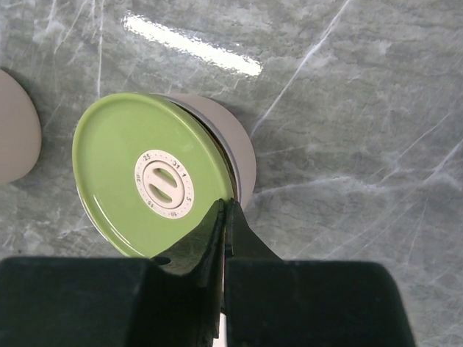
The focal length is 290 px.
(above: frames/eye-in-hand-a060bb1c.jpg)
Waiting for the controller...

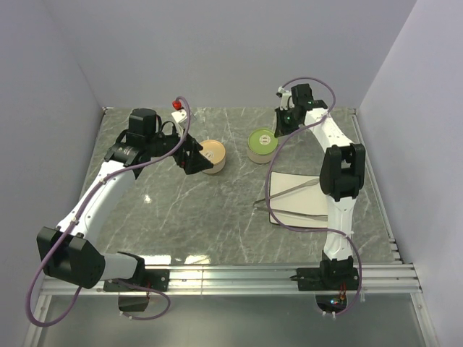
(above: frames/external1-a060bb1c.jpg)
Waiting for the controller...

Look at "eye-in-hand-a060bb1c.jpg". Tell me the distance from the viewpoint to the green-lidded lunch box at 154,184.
169 mm.
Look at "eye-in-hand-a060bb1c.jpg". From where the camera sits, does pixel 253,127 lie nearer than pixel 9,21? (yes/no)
yes
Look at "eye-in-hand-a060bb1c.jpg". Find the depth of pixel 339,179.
214 mm, roughly.
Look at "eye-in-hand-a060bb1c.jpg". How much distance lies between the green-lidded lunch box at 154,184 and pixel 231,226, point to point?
Approximately 79 mm.
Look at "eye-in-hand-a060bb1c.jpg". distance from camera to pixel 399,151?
197 mm or so.
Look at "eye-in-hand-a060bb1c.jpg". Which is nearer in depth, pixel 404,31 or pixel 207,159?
Pixel 207,159 is nearer.
